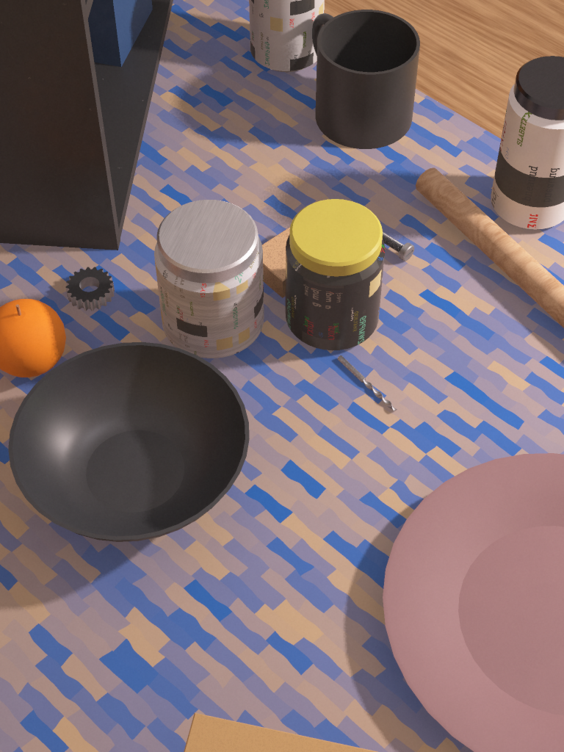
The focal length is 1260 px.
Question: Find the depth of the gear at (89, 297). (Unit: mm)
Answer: Around 1026 mm.

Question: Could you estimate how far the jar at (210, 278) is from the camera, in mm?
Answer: Around 924 mm.

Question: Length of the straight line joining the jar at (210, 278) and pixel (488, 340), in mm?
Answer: Around 239 mm.

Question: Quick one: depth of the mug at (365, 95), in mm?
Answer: Around 1099 mm.

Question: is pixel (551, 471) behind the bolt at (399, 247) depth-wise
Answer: No.

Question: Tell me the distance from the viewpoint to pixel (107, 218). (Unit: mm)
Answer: Around 1042 mm.

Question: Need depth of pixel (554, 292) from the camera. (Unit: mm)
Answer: Around 1010 mm.

